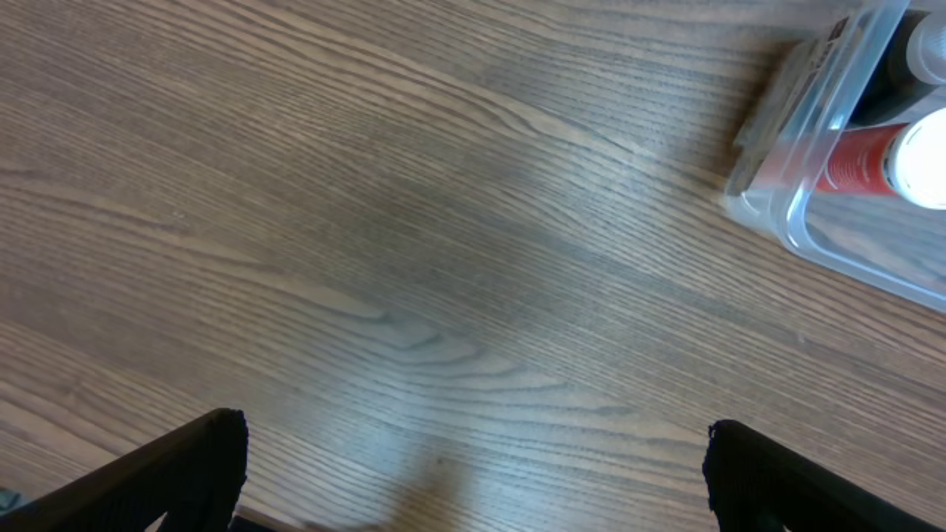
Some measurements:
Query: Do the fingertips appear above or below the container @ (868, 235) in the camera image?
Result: Below.
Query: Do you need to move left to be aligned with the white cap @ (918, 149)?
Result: Nope.
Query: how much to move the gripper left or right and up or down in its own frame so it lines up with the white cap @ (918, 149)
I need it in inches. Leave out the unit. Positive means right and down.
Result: (6.0, -1.5)
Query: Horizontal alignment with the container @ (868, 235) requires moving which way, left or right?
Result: right
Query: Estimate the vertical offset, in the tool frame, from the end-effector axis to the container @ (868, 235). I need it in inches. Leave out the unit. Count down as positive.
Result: 1.6
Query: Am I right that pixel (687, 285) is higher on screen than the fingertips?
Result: Yep.
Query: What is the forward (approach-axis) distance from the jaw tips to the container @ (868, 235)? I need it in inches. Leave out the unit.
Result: 8.2
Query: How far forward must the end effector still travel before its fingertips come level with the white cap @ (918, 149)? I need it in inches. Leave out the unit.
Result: 3.7
